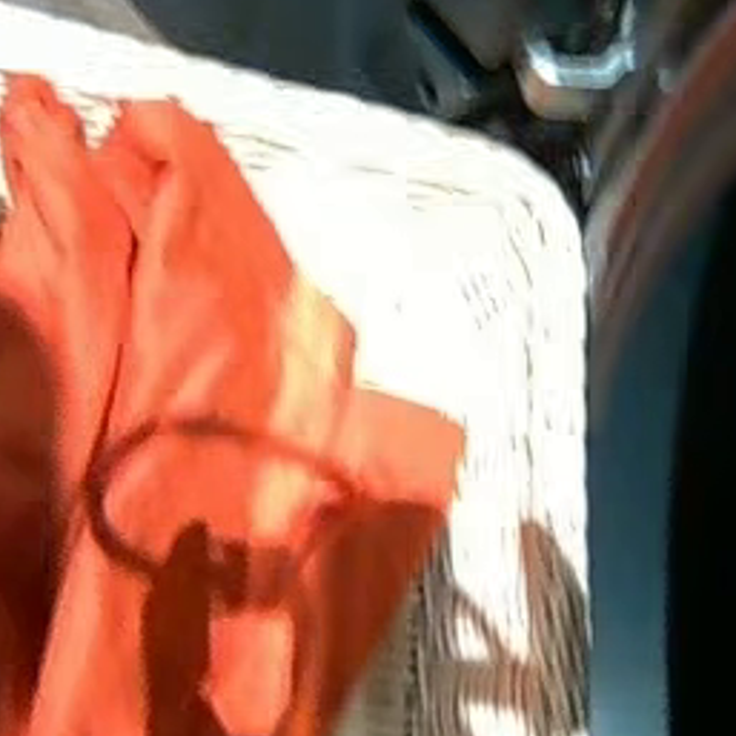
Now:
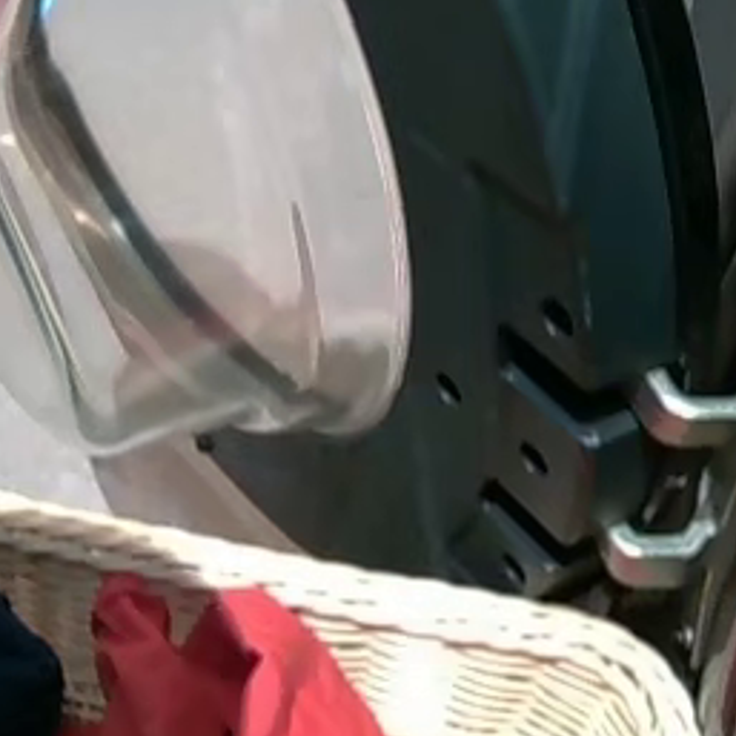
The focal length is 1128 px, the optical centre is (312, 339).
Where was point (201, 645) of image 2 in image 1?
[111, 154]
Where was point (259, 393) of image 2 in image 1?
out of view
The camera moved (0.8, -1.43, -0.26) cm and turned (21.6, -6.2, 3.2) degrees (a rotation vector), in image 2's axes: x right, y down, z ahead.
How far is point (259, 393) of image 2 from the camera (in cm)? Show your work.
Match in image 1: out of view, so can't triangulate
Depth by eye ≈ 28.3 cm
